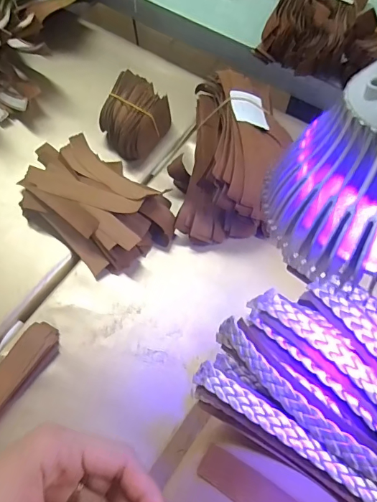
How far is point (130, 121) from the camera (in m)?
0.42
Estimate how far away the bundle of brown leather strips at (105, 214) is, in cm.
40.7
